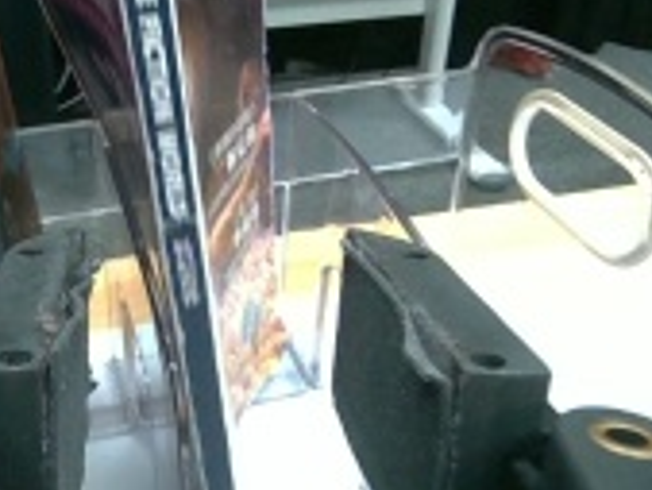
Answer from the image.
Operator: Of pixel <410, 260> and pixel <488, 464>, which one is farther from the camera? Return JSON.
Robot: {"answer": "pixel <410, 260>"}
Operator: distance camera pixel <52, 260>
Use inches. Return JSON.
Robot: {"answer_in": 3.8}
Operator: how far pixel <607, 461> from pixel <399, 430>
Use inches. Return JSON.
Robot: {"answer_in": 0.9}
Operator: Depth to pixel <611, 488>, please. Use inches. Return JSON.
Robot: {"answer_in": 2.7}
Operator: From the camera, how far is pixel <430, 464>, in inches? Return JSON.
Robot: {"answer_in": 3.3}
